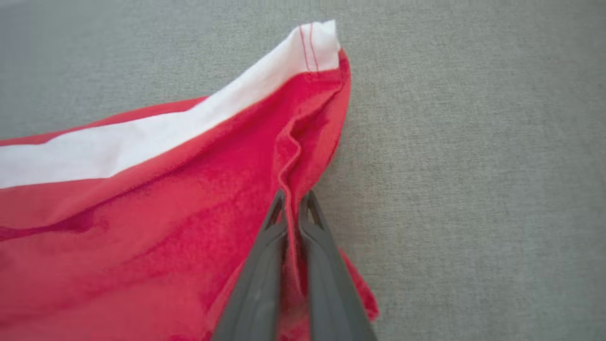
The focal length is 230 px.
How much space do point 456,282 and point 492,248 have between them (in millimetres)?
25

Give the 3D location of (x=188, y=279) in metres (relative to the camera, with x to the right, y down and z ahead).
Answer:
(-0.053, 0.052, 0.109)

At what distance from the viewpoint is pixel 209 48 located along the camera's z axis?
16.3 cm

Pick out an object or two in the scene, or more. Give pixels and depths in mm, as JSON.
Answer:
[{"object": "red shorts", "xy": [141, 212], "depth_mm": 121}]

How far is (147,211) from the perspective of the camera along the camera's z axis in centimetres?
12.1

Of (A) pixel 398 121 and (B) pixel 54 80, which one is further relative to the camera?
(B) pixel 54 80

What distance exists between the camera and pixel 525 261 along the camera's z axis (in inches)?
4.26

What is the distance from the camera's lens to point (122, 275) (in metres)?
0.11

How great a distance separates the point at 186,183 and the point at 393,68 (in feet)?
0.46

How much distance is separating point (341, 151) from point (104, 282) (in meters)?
0.14

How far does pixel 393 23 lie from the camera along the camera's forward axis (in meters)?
0.16

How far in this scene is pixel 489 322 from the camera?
10.2cm

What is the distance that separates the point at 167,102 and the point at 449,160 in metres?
0.17

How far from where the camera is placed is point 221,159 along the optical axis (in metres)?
0.13

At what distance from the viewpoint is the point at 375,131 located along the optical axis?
0.433 feet

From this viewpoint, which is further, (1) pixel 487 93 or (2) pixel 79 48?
(2) pixel 79 48

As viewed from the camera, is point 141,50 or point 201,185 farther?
point 141,50

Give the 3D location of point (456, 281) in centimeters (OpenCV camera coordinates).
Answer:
(7.3, 5.3, 10.8)
